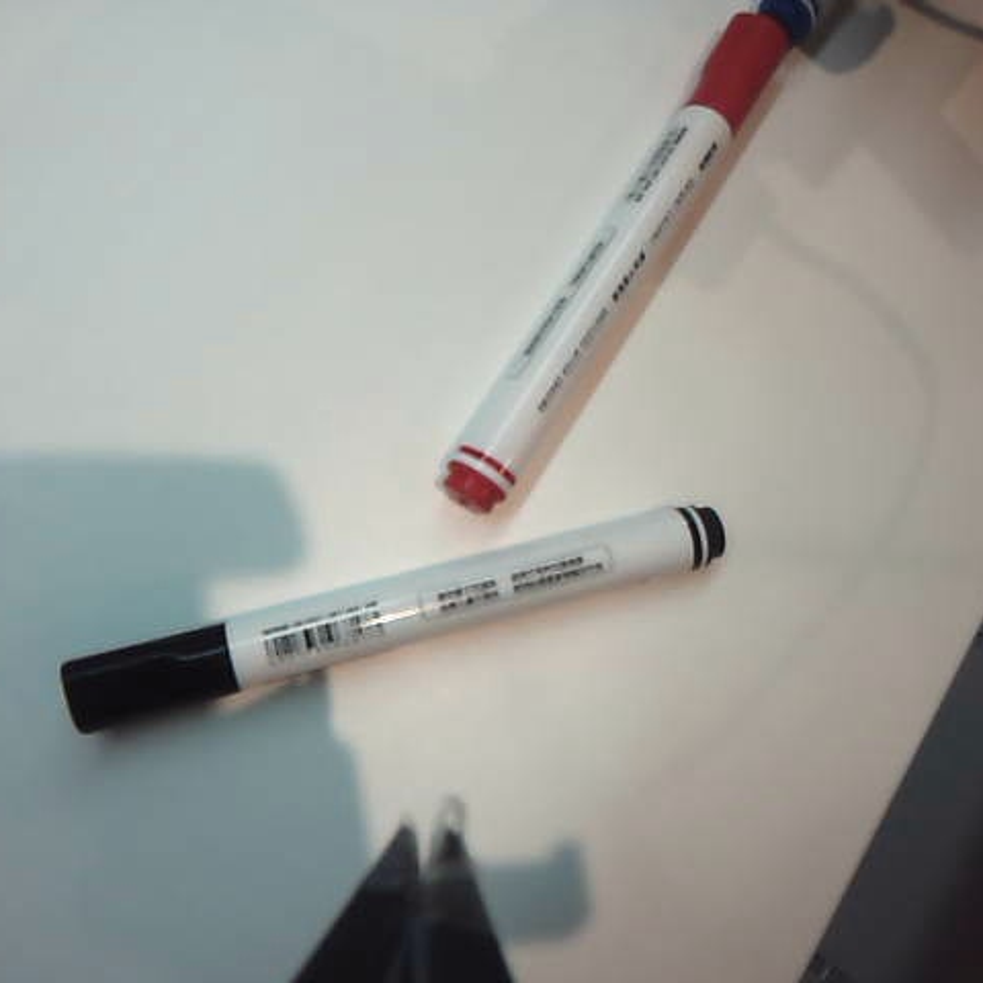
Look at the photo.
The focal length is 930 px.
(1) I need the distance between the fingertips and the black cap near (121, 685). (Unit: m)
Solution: 0.111 m
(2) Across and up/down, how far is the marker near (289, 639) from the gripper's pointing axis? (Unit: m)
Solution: 0.038 m to the left / 0.040 m down
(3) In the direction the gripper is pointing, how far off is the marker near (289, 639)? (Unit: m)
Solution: 0.088 m
